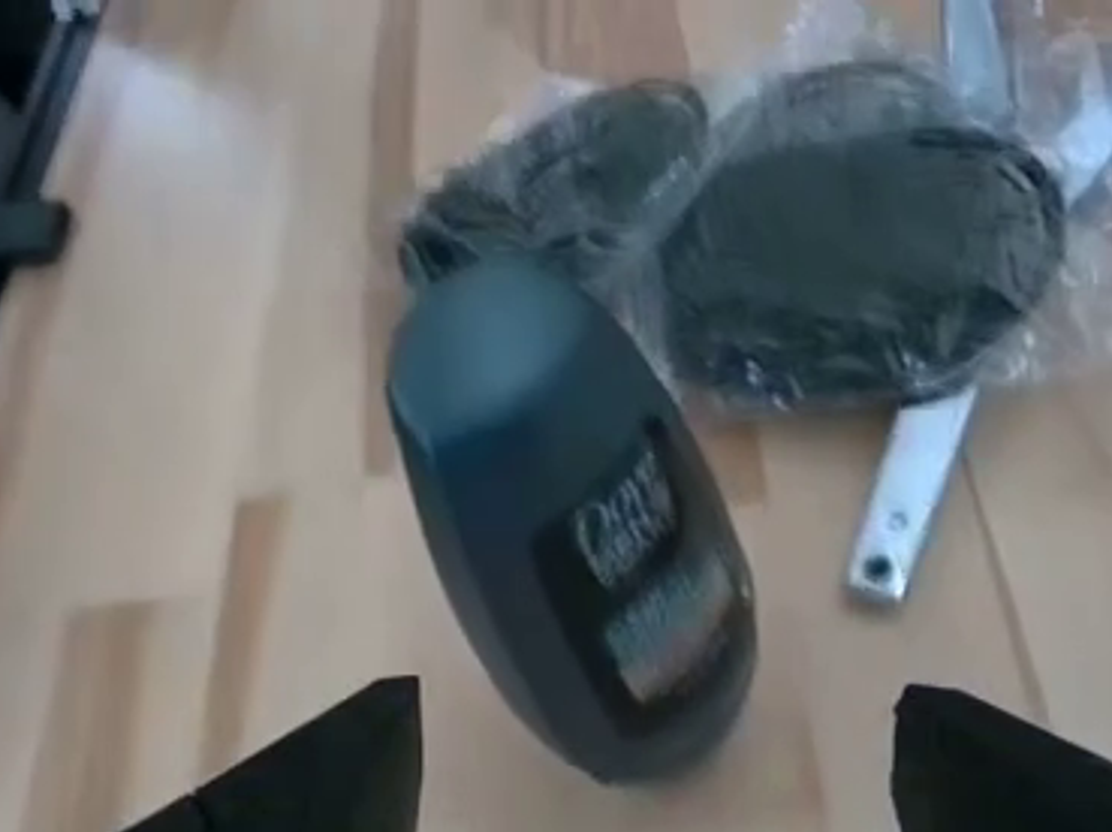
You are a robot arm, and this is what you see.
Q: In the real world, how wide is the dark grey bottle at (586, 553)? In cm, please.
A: 4.0 cm
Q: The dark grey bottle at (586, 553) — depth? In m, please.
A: 0.125 m
